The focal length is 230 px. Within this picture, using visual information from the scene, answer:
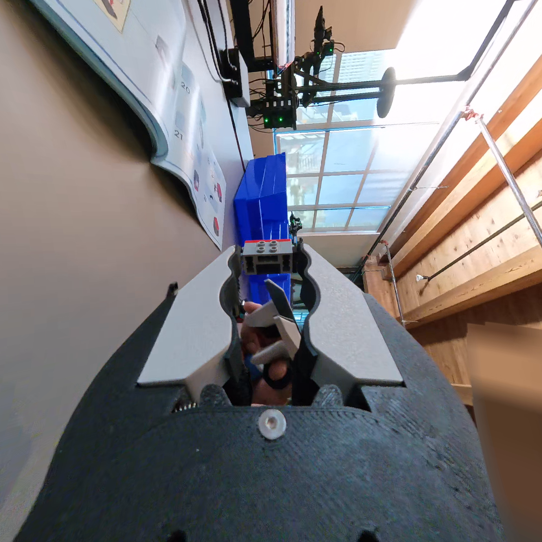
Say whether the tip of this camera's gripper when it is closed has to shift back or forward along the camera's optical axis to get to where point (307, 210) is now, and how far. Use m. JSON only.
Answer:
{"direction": "forward", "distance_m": 4.157}

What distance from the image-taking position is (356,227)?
4.79 metres

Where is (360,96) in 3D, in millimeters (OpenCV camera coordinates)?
(880, -1711, 2232)

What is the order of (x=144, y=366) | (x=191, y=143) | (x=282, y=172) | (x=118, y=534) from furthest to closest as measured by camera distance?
(x=282, y=172), (x=191, y=143), (x=144, y=366), (x=118, y=534)

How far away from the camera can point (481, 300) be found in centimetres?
287.0

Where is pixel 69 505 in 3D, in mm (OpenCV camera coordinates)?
(-38, 44, 43)

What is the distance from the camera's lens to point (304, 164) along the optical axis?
3.39 metres

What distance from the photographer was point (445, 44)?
6.694 ft

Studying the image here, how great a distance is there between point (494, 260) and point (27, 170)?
12.940 feet

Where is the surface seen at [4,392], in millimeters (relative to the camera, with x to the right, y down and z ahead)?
(-101, 46, 86)

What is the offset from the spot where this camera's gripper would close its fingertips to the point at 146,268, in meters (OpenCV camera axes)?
(-0.095, 0.014, 0.020)

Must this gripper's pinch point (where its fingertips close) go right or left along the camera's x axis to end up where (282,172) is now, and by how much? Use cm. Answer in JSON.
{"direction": "right", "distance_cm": 2.6}

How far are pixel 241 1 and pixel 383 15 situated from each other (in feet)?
3.97

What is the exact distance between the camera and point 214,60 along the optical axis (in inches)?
12.57

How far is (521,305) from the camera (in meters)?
2.48

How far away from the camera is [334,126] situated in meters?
2.84

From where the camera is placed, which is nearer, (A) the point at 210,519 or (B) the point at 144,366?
(A) the point at 210,519

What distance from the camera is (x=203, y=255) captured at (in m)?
0.29

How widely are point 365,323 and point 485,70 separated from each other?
3.32 m

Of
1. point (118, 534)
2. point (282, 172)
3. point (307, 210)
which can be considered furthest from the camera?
point (307, 210)

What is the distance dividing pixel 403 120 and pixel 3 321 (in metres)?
3.61

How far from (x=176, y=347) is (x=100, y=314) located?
0.292 feet

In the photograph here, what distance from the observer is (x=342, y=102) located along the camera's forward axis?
8.544ft

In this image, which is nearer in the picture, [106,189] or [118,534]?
[118,534]

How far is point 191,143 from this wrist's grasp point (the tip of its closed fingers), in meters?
0.14

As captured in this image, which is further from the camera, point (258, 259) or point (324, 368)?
point (258, 259)

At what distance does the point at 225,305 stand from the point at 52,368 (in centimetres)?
8.8
